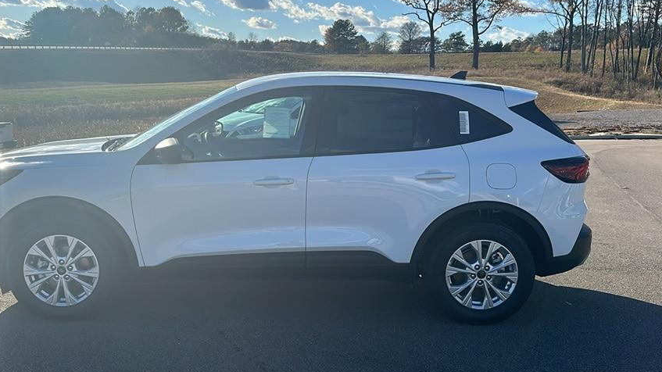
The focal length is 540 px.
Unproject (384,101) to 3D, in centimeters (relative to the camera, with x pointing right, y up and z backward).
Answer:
(39, 60, -391)

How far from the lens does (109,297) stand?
3741mm

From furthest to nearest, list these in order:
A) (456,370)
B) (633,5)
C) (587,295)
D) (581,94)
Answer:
(633,5)
(581,94)
(587,295)
(456,370)

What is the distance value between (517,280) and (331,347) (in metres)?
1.41

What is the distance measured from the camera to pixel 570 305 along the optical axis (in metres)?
4.33

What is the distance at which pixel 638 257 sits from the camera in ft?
17.9

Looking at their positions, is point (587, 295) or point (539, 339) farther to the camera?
point (587, 295)

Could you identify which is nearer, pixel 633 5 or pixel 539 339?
pixel 539 339

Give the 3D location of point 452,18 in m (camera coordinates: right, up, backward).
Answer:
(10.92, 15.16, -49.43)

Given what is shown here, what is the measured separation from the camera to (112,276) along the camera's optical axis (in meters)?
3.70

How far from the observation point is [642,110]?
23435 millimetres

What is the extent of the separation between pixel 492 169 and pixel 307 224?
1336 mm

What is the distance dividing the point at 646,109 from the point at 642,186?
1771 cm

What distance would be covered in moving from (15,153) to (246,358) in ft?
7.78

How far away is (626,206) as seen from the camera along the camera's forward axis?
294 inches

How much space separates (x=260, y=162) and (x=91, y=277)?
143 cm

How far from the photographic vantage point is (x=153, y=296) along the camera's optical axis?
4292 millimetres

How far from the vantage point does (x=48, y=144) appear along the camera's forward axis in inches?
178

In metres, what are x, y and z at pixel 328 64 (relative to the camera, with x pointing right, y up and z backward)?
(-0.27, 12.76, -56.80)

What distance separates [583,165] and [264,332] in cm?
253

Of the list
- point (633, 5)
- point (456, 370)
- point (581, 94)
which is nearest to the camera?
point (456, 370)

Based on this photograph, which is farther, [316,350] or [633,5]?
[633,5]

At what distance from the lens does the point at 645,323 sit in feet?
13.3
